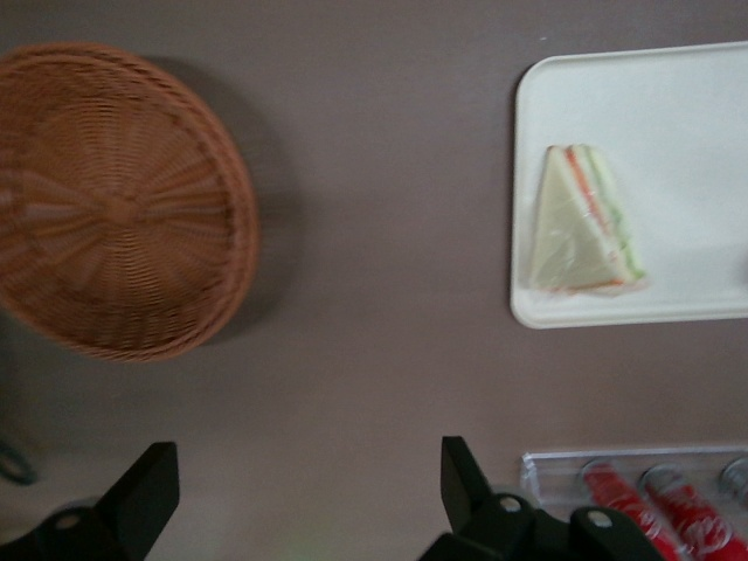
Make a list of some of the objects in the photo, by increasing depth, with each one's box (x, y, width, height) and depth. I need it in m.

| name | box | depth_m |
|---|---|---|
| white tray | [511, 42, 237, 286] | 0.428 |
| wrapped sandwich | [531, 145, 114, 148] | 0.457 |
| brown wicker basket | [0, 43, 259, 318] | 0.457 |
| red soda can | [642, 464, 106, 97] | 0.458 |
| red soda can | [582, 460, 98, 101] | 0.519 |

